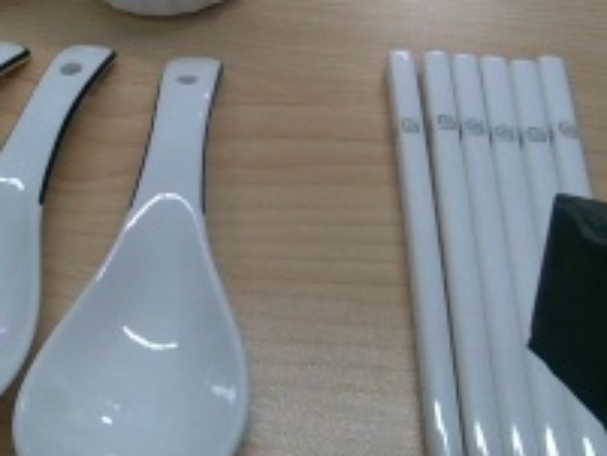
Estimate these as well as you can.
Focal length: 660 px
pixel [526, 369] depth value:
147 millimeters
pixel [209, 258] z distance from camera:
149 millimeters
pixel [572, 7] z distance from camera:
226 millimeters
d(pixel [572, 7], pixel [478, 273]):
116 millimeters
